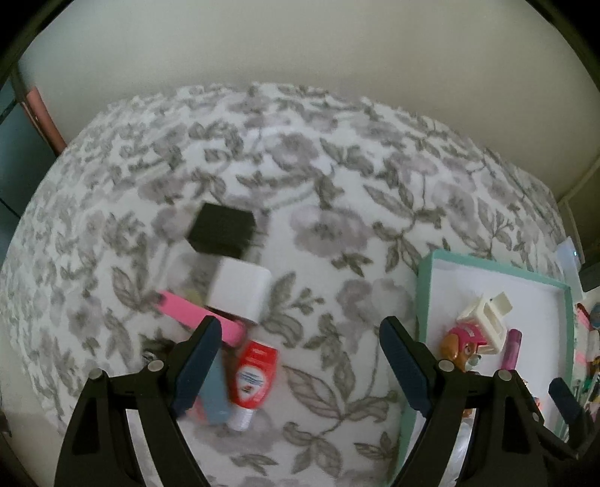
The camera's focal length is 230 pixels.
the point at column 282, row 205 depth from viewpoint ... 225mm.
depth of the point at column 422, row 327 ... 156mm.
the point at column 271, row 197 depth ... 229mm.
